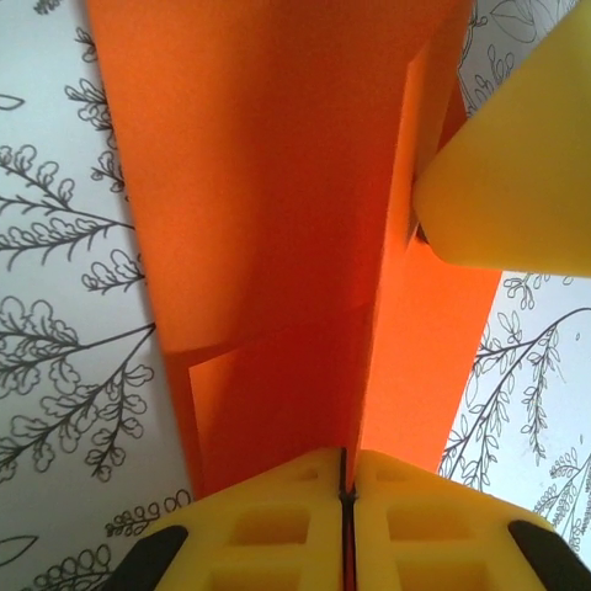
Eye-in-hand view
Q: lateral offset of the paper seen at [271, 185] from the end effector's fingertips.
Left 15 millimetres
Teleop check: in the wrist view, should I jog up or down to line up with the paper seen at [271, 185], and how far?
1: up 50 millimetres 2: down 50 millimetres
1
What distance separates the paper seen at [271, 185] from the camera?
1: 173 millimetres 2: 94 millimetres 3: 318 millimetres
2
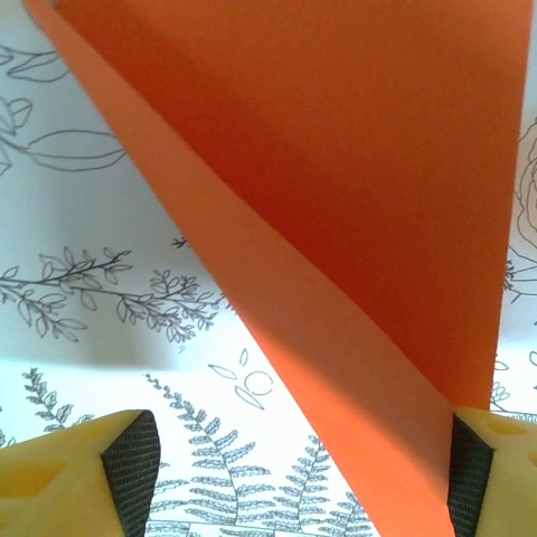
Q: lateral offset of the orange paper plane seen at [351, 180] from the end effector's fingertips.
Right 12 millimetres
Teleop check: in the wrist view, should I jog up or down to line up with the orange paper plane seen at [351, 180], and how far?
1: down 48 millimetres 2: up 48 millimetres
2
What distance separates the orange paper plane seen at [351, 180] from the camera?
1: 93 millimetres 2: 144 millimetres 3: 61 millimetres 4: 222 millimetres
1
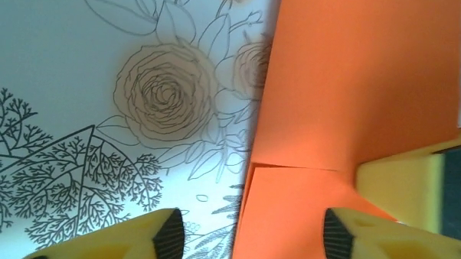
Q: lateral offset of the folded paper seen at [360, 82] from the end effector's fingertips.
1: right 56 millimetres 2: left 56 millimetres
1
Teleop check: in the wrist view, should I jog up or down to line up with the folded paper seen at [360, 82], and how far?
Up 19 millimetres
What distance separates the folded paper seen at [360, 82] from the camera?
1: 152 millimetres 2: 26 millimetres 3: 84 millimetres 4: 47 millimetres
1
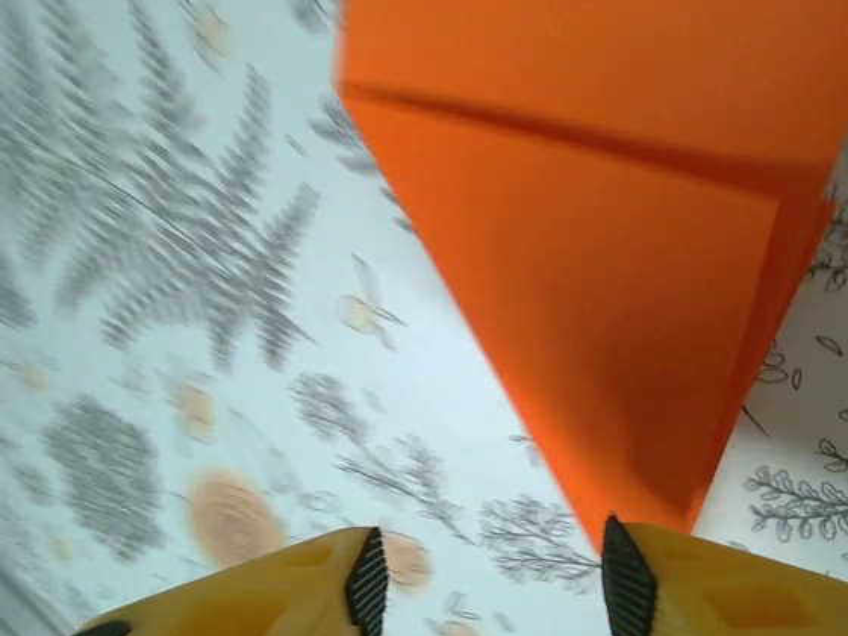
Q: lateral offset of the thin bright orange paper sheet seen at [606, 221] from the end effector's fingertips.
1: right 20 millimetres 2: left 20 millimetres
1
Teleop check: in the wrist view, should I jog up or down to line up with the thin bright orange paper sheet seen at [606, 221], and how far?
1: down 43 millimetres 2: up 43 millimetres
2
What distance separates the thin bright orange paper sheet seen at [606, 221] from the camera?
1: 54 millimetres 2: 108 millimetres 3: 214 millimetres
2
